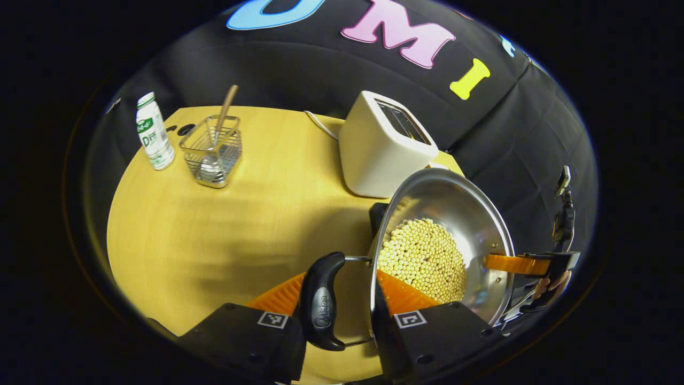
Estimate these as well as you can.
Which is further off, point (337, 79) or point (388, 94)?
That's point (388, 94).
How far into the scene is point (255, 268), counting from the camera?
203 millimetres, roughly.
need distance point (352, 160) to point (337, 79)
Looks like 380 millimetres.
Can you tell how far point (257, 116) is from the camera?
Somewhere near 393 millimetres.
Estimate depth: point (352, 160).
322 millimetres from the camera.
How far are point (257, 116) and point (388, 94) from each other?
About 467 millimetres.
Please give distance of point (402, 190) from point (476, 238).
202 millimetres
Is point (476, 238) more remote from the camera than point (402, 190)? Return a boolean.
True
